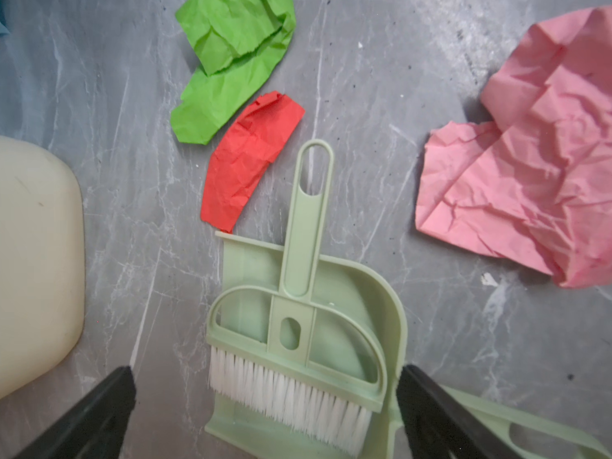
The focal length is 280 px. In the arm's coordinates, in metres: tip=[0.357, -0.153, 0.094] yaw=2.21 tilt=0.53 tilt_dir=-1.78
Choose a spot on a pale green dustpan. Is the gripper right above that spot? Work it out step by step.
Pale green dustpan: pixel (351, 290)
Where the gripper would land: (305, 315)
Offset right in the picture ≈ 0.023 m
Offset up in the picture ≈ 0.009 m
Picture right, in the arm's axes = (cos(yaw), sin(yaw)) = (cos(2.21), sin(2.21)) = (-0.597, 0.803)
Picture up, in the arm's axes = (-sin(yaw), cos(yaw)) = (-0.803, -0.597)
Move = offset right * picture right + offset up * picture up = 0.023 * (-0.597, 0.803) + 0.009 * (-0.803, -0.597) = (-0.021, 0.013) m
New position = tip + move = (0.357, -0.153) + (-0.021, 0.013) = (0.336, -0.140) m
Length of the move = sqrt((-0.021)^2 + 0.013^2) = 0.025 m
Lined up (within 0.02 m)? 0.025 >= 0.02, so no
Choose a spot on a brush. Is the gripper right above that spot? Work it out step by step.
Brush: pixel (292, 367)
Where the gripper would land: (305, 315)
Offset right in the picture ≈ -0.009 m
Offset up in the picture ≈ -0.033 m
Picture right, in the arm's axes = (cos(yaw), sin(yaw)) = (cos(2.21), sin(2.21)) = (-0.597, 0.803)
Picture up, in the arm's axes = (-sin(yaw), cos(yaw)) = (-0.803, -0.597)
Move = offset right * picture right + offset up * picture up = -0.009 * (-0.597, 0.803) + (-0.033) * (-0.803, -0.597) = (0.032, 0.012) m
New position = tip + move = (0.357, -0.153) + (0.032, 0.012) = (0.389, -0.141) m
Length of the move = sqrt(0.032^2 + 0.012^2) = 0.034 m
Lined up (within 0.02 m)? 0.034 >= 0.02, so no
